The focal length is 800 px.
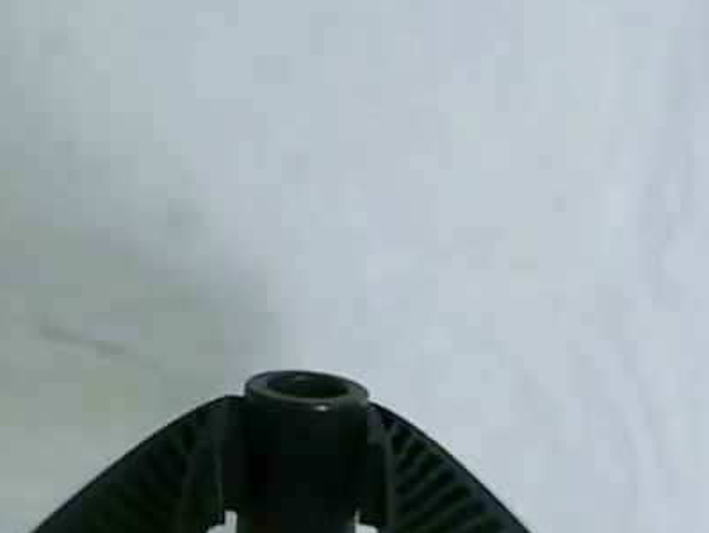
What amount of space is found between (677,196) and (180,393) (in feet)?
0.335

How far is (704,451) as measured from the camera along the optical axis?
0.513 feet

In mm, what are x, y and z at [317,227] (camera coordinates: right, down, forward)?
(-7, -8, 154)

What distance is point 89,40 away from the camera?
0.502 ft

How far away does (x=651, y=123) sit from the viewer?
0.505 feet

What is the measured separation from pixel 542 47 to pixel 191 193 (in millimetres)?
71

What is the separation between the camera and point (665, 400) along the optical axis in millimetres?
156

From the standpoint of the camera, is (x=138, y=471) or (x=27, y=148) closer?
(x=138, y=471)

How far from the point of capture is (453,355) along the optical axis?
0.155 meters

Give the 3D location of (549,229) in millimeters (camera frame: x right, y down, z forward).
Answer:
(37, -7, 155)

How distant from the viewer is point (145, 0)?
0.501 ft

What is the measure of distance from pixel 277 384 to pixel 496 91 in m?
0.069

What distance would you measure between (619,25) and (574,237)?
3.9 centimetres

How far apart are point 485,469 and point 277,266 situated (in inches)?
2.24

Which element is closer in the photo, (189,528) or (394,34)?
(189,528)

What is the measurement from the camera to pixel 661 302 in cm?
15.5

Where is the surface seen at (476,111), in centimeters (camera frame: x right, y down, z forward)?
(2.3, -2.9, 15.4)

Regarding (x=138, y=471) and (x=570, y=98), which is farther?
(x=570, y=98)

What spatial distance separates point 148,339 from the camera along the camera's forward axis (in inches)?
6.11

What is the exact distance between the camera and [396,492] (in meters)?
0.106

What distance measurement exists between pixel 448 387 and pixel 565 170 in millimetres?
47
